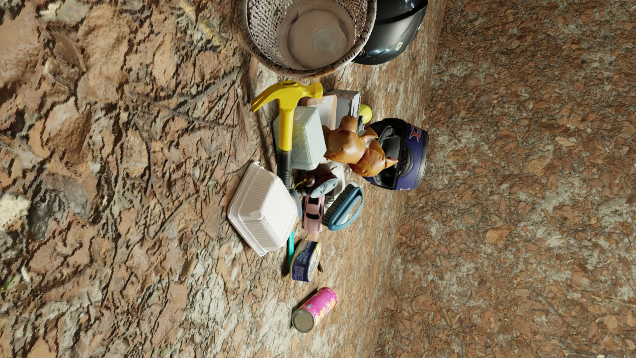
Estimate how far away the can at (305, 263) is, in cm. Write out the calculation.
Edge pixels: (310, 240), (300, 280)
Physical size across the line of sight: about 10.7 cm
Apparent size = sqrt((310 - 300)^2 + (280 - 240)^2) = 41 px
Focal length: about 460 px
Depth = focal length * physical size / apparent size = 460 * 10.7 / 41 = 120.0 cm
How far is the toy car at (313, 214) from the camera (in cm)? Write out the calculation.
Edge pixels: (314, 198), (312, 233)
Physical size across the line of sight: about 9.3 cm
Apparent size = sqrt((314 - 312)^2 + (233 - 198)^2) = 35 px
Depth = focal length * physical size / apparent size = 460 * 9.3 / 35 = 122.2 cm
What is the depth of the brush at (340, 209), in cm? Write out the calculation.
Edge pixels: (362, 189), (328, 229)
Physical size across the line of sight: about 13.7 cm
Apparent size = sqrt((362 - 328)^2 + (229 - 189)^2) = 52 px
Depth = focal length * physical size / apparent size = 460 * 13.7 / 52 = 121.2 cm
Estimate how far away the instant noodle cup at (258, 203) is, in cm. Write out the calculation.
Edge pixels: (240, 183), (287, 239)
Physical size across the line of sight: about 14.6 cm
Apparent size = sqrt((287 - 240)^2 + (239 - 183)^2) = 73 px
Depth = focal length * physical size / apparent size = 460 * 14.6 / 73 = 92.0 cm
